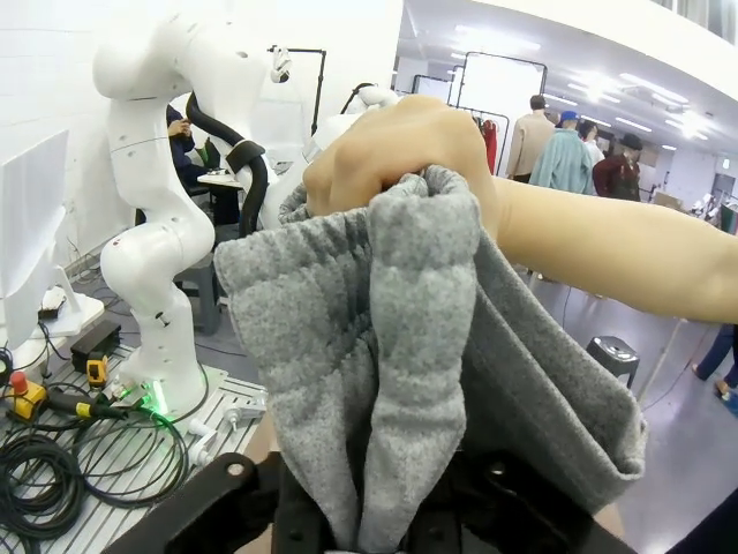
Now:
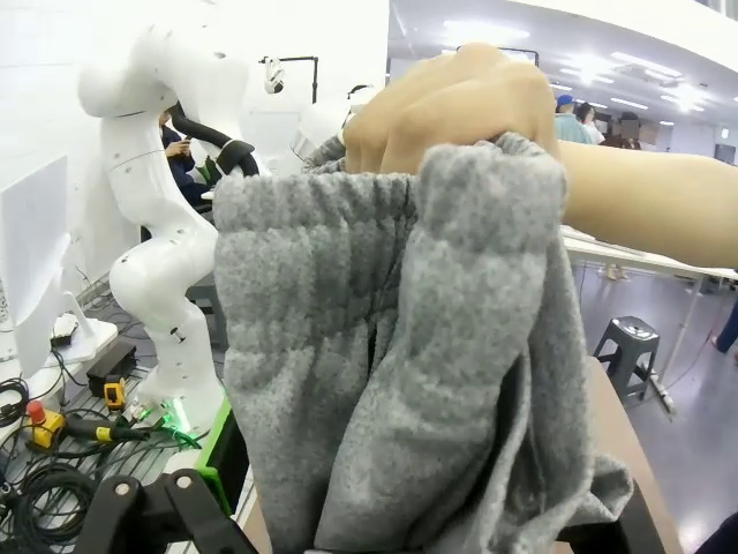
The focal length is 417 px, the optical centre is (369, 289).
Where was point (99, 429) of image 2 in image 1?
[79, 405]
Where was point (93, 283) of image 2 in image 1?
[84, 255]
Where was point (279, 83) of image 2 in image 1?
[285, 73]
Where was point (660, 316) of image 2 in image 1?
[642, 339]
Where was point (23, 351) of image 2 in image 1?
[11, 321]
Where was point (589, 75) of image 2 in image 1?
[596, 93]
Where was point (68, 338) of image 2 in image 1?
[55, 312]
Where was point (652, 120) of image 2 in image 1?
[654, 143]
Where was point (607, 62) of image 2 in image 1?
[615, 82]
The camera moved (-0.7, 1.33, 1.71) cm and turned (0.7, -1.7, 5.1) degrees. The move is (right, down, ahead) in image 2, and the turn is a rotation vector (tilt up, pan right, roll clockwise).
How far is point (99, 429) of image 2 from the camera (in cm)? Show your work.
Match in image 1: (79, 405)
Lens distortion: too large to triangulate
Depth ≈ 63.2 cm
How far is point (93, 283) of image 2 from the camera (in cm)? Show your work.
Match in image 1: (84, 255)
Lens distortion: too large to triangulate
Depth ≈ 280.6 cm
